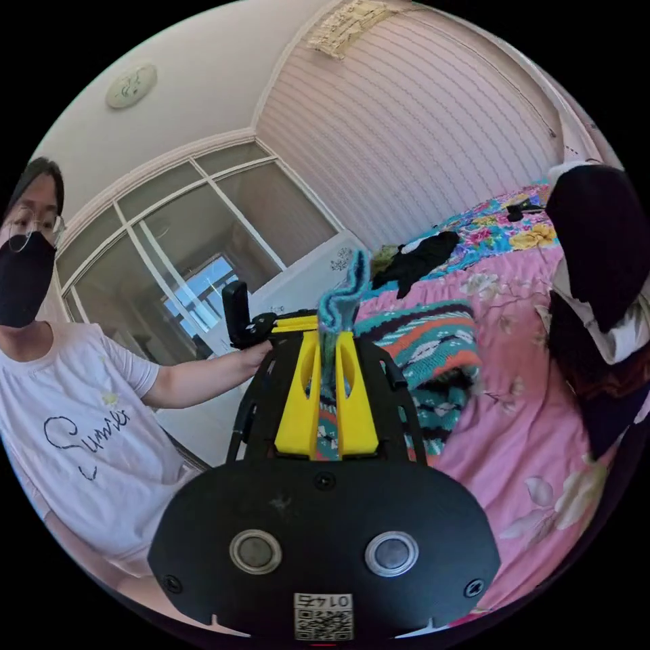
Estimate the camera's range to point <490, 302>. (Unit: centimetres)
38 centimetres
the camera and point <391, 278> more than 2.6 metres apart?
nope
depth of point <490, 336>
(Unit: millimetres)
317 millimetres
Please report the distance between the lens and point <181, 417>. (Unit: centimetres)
130 centimetres
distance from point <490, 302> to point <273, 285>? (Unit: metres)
1.56 metres
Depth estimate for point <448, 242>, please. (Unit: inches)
32 inches
